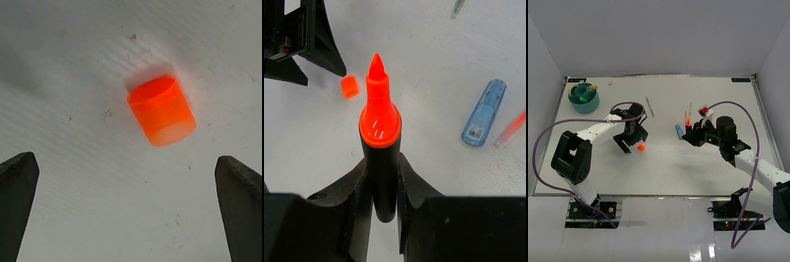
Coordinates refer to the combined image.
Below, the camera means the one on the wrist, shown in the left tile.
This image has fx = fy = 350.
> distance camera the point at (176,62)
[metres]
0.17 metres
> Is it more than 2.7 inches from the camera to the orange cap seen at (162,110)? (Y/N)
Y
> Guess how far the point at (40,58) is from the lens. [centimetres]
16 centimetres
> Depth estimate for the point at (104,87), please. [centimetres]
18 centimetres
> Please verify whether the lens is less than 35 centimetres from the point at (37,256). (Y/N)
Y
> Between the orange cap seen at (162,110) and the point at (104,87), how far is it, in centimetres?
3 centimetres
